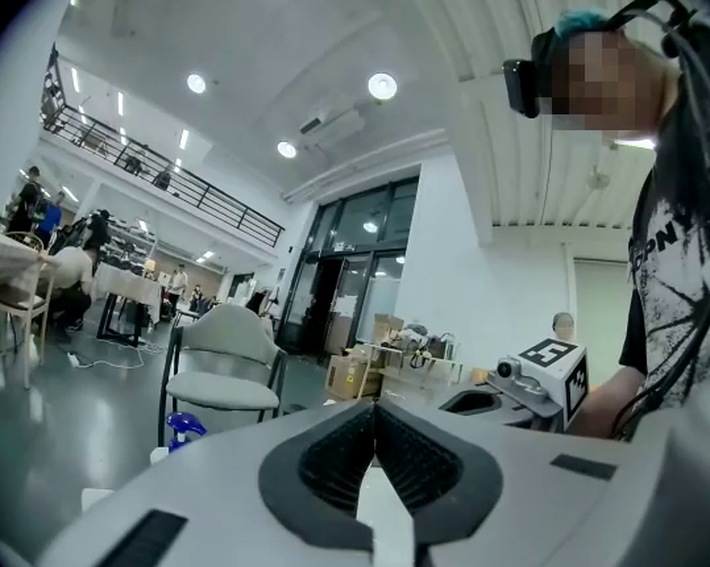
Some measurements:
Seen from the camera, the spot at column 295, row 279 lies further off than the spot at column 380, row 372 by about 7 ft.
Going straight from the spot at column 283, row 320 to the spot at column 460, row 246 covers 12 ft.
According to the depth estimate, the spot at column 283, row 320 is 14 ft from the camera.
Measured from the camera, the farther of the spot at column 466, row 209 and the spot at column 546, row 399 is the spot at column 466, row 209.
